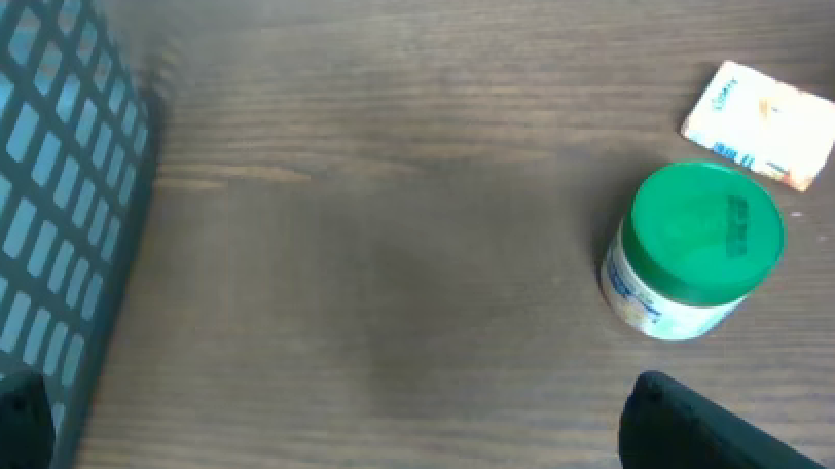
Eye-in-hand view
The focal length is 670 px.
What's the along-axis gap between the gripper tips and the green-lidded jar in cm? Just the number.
19
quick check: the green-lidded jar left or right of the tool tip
right
